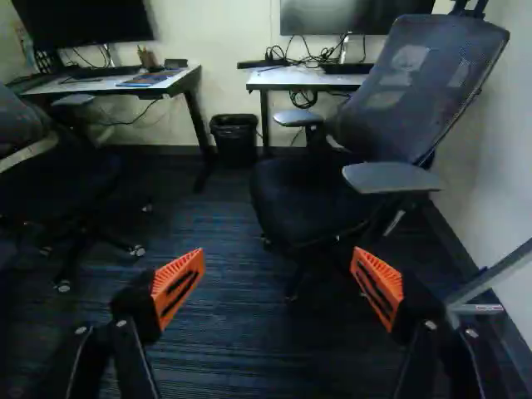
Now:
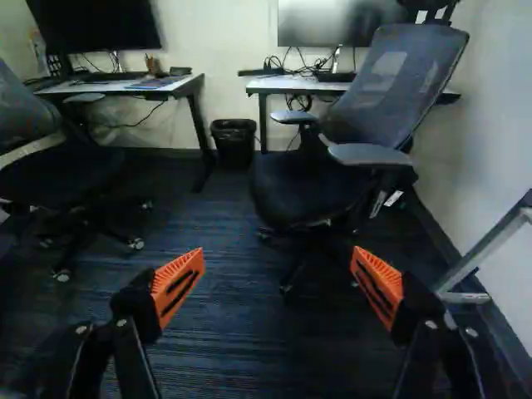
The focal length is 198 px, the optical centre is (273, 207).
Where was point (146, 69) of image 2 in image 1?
[140, 63]
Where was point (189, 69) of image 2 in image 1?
[185, 61]
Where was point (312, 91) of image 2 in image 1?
[318, 86]
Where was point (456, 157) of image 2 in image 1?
[474, 157]
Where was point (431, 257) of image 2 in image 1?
[442, 263]
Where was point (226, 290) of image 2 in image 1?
[229, 300]
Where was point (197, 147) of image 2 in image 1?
[196, 144]
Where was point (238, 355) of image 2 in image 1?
[243, 370]
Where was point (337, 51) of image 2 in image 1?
[346, 38]
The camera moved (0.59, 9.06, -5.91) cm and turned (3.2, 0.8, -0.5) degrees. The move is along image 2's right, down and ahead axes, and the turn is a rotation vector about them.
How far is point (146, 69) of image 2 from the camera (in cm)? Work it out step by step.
Same point in image 1: (140, 63)
Lens distortion: small
Corrected for the turn = (140, 63) rotated by (-3.2, -0.8, 0.5) degrees = (142, 77)
Parallax in y = 77 - 69 = 8 px, too small to triangulate
Depth ≈ 152.2 cm
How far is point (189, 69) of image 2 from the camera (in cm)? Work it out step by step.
Same point in image 1: (185, 61)
Lens distortion: small
Corrected for the turn = (185, 61) rotated by (-3.2, -0.8, 0.5) degrees = (186, 76)
Parallax in y = 76 - 69 = 7 px, too small to triangulate
Depth ≈ 150.2 cm
